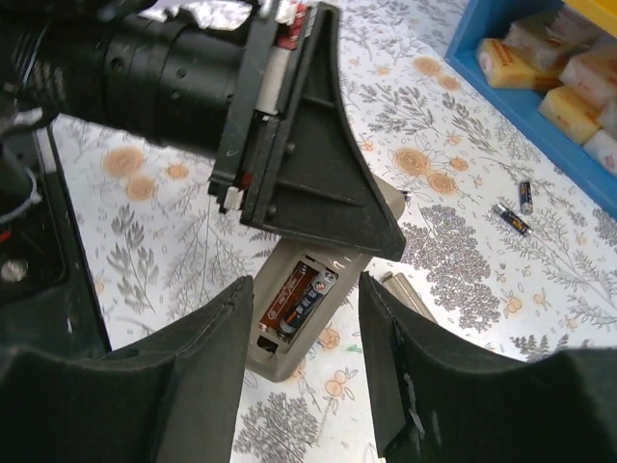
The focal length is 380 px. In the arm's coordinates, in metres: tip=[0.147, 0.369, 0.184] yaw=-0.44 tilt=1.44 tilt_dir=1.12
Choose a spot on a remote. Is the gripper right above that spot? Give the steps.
Remote: at (281, 359)
Where the gripper would land: (293, 339)
Gap right in the image ≈ -0.006 m
Gap up in the image ≈ -0.009 m
Image right, in the arm's axes = (cos(yaw), sin(yaw)) = (cos(-0.44), sin(-0.44)) = (0.905, -0.426)
Image up, in the arm's axes = (-sin(yaw), cos(yaw)) = (0.426, 0.905)
Move = gap right × image right + gap up × image up = -0.006 × (0.905, -0.426) + (-0.009) × (0.426, 0.905) = (-0.009, -0.006) m
Goal = tip + move = (0.147, 0.369) + (-0.009, -0.006) = (0.138, 0.363) m
Length of the move = √((-0.009)² + (-0.006)²) = 0.011 m
Lined up (within 0.02 m)? 0.011 < 0.02, so yes
